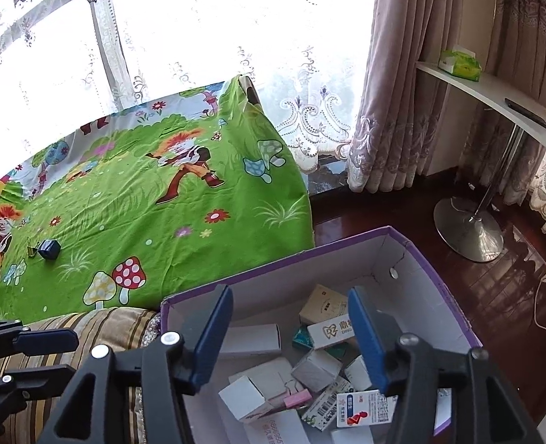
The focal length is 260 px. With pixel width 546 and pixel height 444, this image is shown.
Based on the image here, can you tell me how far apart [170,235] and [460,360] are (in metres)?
0.35

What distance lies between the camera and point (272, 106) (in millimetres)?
880

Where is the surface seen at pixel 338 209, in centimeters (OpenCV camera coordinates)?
(31.2, -6.1, 118.5)

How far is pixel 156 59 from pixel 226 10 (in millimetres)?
263

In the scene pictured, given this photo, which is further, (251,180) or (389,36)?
(389,36)

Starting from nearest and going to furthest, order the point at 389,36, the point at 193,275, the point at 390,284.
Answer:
the point at 193,275
the point at 390,284
the point at 389,36

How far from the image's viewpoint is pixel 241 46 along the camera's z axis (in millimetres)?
669

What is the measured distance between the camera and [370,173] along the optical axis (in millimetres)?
1035

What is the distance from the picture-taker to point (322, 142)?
109.3cm

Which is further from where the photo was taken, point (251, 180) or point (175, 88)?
point (175, 88)

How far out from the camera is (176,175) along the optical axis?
44.3 cm

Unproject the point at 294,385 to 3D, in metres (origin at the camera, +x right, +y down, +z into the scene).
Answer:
(0.024, 0.202, 0.267)

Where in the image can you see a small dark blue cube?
(48, 250)

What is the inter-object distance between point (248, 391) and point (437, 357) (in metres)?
0.23

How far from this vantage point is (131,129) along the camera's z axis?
24.19 inches

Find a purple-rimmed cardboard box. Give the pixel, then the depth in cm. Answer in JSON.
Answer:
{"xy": [420, 263], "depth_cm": 27.2}

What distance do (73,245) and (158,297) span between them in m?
0.23

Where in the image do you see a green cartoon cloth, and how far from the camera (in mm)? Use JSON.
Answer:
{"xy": [143, 214], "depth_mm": 381}

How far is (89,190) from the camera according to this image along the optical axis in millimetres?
466

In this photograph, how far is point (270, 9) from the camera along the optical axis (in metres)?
0.60
